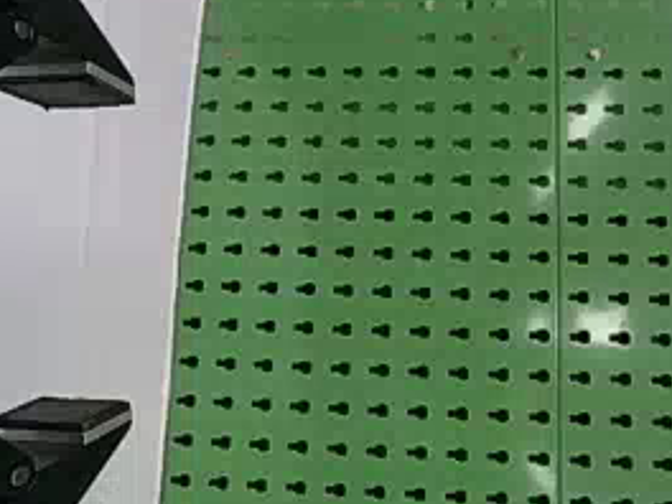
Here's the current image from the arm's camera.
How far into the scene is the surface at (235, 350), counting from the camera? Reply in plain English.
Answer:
Roughly 725 mm.
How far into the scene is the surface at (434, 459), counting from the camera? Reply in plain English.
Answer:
Roughly 676 mm.
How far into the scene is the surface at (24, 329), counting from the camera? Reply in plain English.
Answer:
Roughly 476 mm.
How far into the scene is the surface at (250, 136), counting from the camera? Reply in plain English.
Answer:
Roughly 760 mm.
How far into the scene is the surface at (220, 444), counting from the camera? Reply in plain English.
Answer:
Roughly 727 mm.
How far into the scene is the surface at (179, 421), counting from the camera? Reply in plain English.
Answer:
Roughly 723 mm.
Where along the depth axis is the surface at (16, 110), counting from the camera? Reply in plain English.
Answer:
Maybe 461 mm.
